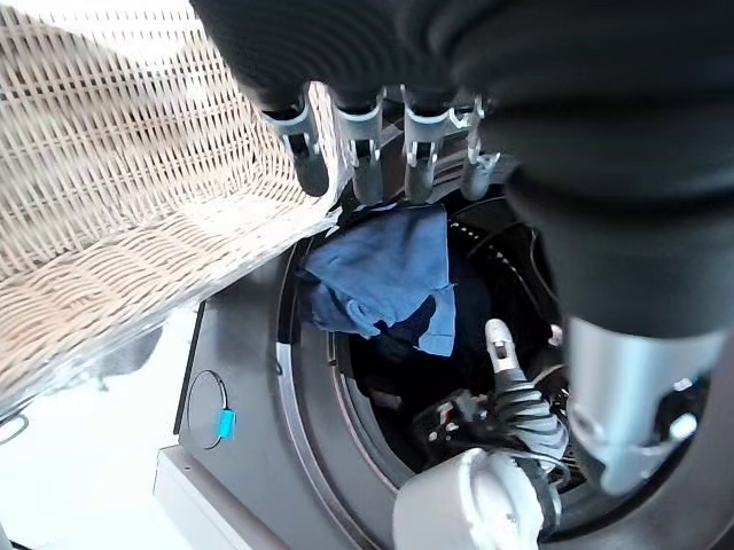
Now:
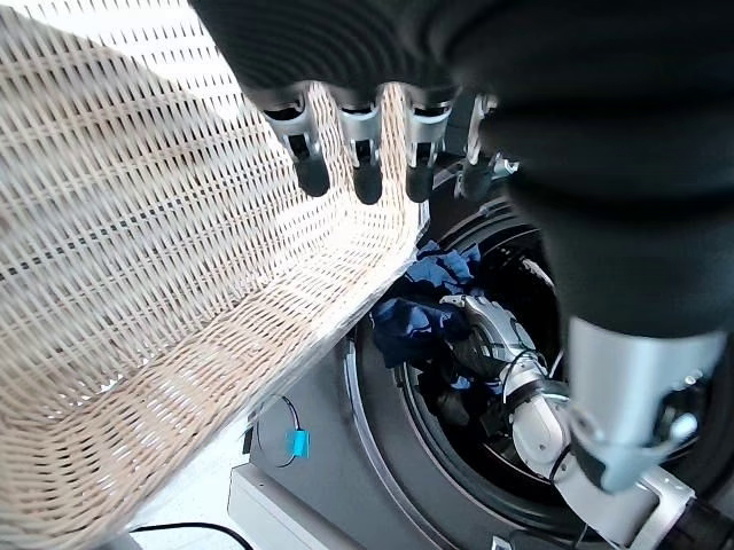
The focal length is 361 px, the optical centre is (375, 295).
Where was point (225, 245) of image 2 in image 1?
[68, 168]
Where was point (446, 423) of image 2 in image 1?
[377, 405]
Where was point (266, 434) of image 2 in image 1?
[195, 415]
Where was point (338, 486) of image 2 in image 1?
[262, 472]
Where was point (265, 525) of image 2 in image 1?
[187, 511]
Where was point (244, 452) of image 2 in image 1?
[174, 433]
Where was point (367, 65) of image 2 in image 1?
on the gripper
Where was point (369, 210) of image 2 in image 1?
[282, 158]
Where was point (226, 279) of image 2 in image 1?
[73, 211]
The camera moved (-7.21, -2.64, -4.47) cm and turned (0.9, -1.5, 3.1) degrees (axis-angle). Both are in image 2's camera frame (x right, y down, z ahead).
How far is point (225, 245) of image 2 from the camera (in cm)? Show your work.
Match in image 1: (68, 168)
Lens distortion: small
Corrected for the turn = (68, 168) rotated by (-0.9, 1.5, -3.1) degrees = (79, 193)
Disparity in x = 79 − 225 = -146 px
Pixels from centre = 79 − 375 = -296 px
Depth = (focal length × move right − pixels from centre × move ahead) ÷ disparity = (361 × (-7.21) − (-296) × (-4.47)) ÷ (-146) = (-2602.81 − 1323.12) ÷ (-146) = -3925.93 ÷ (-146) = 26.9 cm
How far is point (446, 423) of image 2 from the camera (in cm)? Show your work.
Match in image 1: (377, 405)
Lens distortion: small
Corrected for the turn = (377, 405) rotated by (-0.9, 1.5, -3.1) degrees = (393, 411)
Disparity in x = 393 − 446 = -53 px
Pixels from centre = 393 − 375 = 18 px
Depth = (focal length × move right − pixels from centre × move ahead) ÷ disparity = (361 × (-7.21) − 18 × (-4.47)) ÷ (-53) = (-2602.81 − (-80.46)) ÷ (-53) = -2522.35 ÷ (-53) = 47.6 cm
